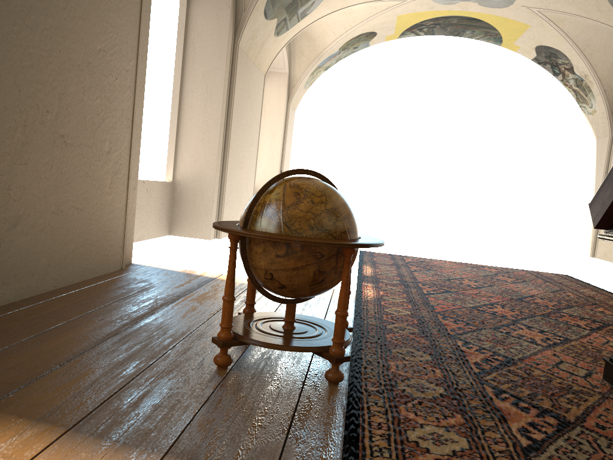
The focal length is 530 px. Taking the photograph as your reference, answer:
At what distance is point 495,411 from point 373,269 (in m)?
5.92

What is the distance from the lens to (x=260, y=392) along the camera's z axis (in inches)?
132

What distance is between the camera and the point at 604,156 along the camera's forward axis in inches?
718

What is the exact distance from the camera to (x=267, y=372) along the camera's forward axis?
3.71 meters

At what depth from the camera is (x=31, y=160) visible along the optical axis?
4.83 m

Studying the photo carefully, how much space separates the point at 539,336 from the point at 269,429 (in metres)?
3.78

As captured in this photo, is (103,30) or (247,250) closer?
(247,250)

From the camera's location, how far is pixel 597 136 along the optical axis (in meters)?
19.0

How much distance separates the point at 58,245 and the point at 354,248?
3.44 metres

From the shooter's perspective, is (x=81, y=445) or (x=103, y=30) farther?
(x=103, y=30)

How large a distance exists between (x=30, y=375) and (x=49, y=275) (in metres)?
2.35

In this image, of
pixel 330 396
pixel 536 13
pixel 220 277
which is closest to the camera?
pixel 330 396

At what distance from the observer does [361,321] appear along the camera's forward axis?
540 centimetres

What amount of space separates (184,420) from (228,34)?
377 inches

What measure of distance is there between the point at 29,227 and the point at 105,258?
158cm

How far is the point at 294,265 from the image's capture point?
140 inches

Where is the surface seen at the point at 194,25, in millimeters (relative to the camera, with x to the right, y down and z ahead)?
(-2308, -4422, 10914)

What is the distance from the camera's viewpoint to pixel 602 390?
4.03m

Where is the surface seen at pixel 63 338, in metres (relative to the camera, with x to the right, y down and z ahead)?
(-1.81, 0.73, 3.96)

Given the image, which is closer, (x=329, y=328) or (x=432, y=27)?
(x=329, y=328)

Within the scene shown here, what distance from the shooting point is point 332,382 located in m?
3.58

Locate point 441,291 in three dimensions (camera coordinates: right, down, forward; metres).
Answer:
(1.96, 0.74, 7.70)

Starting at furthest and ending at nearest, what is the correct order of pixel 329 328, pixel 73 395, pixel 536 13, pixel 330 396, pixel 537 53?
pixel 537 53 > pixel 536 13 > pixel 329 328 > pixel 330 396 > pixel 73 395
